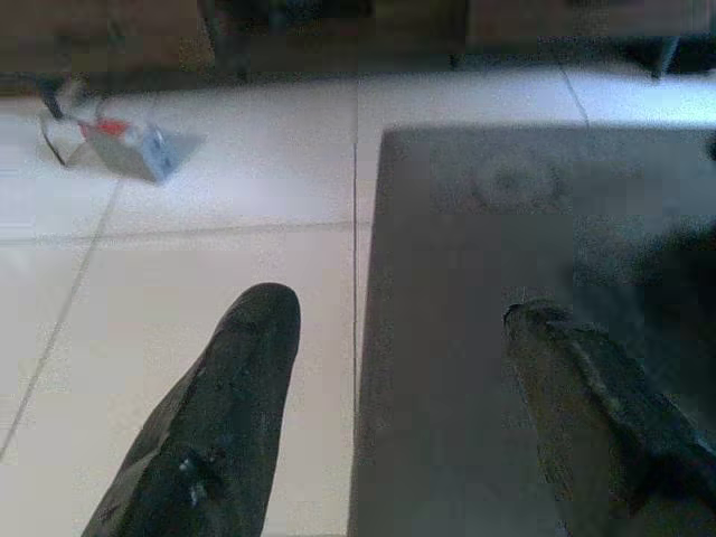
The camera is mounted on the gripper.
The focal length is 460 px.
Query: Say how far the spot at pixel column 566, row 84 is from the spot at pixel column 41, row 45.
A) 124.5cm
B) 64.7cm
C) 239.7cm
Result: A
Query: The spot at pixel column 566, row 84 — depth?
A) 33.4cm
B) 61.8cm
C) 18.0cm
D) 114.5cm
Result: D
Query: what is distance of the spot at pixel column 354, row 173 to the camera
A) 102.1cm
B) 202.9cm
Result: A
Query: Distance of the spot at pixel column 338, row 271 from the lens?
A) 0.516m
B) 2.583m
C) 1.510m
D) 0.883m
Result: D
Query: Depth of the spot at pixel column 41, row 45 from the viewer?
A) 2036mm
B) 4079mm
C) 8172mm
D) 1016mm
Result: D
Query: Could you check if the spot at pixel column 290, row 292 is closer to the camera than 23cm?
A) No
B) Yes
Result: B
